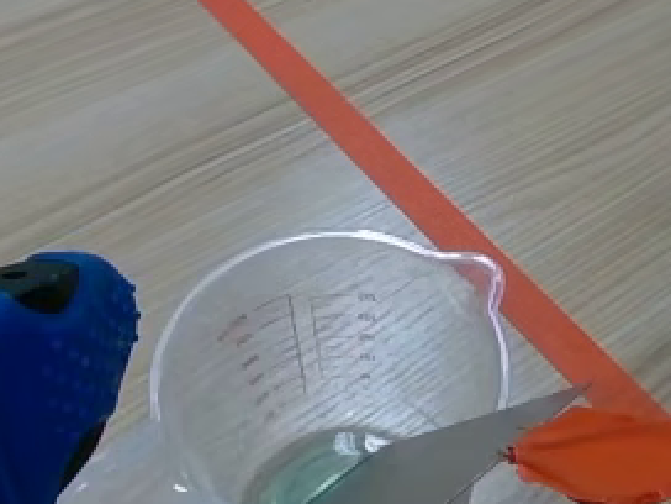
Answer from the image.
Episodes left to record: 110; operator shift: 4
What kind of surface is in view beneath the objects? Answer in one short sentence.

It is a surface with a light wood-grain look.

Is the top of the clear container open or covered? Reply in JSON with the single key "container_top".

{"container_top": "open"}

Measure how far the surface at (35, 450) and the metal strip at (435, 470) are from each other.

0.144 m.

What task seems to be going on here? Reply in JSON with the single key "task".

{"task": "handling a clear measuring cup"}

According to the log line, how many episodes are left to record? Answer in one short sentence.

There are 110 episodes left to record.

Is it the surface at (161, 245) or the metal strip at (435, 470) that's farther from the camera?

The surface at (161, 245).

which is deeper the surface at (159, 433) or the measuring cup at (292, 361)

The measuring cup at (292, 361).

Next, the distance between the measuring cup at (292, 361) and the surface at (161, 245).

0.108 m.

